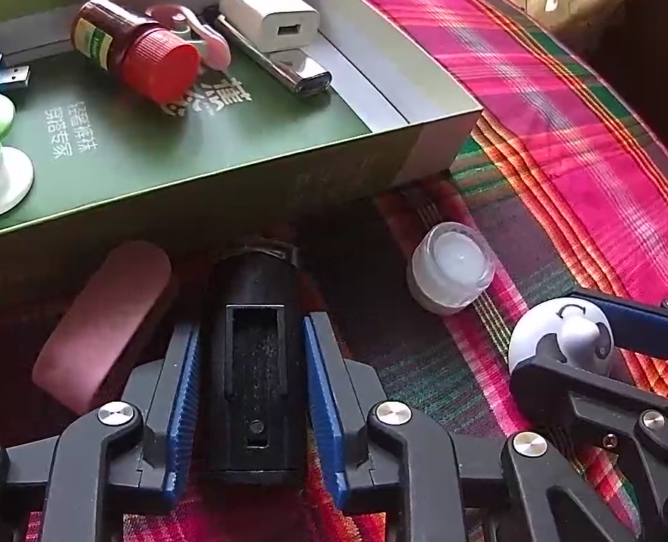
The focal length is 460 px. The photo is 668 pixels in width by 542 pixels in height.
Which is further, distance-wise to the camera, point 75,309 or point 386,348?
point 386,348

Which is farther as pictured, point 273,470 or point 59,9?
point 59,9

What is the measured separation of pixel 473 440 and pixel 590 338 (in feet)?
0.253

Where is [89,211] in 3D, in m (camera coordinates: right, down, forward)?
(-0.059, -0.013, 0.098)

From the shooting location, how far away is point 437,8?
30.3cm

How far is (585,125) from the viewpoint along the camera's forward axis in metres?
0.265

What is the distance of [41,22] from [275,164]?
0.507ft

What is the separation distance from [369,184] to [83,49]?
13.4 cm

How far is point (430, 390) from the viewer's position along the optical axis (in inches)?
5.52

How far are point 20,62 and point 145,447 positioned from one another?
19.4cm

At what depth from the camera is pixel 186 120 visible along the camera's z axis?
0.554ft

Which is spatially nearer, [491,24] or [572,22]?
[491,24]

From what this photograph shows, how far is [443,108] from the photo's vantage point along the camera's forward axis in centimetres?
18.4

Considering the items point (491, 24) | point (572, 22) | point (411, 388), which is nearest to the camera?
point (411, 388)

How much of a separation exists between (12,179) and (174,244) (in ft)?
0.226

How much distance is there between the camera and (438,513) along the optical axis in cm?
6.3

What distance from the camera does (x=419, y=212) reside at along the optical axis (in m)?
0.177

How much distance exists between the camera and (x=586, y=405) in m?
0.116

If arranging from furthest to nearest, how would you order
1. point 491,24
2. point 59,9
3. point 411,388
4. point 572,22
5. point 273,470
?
point 572,22 > point 491,24 > point 59,9 > point 411,388 > point 273,470

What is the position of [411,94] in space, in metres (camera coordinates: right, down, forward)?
(0.038, -0.079, 0.196)

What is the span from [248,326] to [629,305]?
13.7 cm

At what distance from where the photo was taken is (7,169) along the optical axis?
128 millimetres

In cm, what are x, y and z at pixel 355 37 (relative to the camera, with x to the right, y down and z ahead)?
(1.5, -11.7, 21.0)
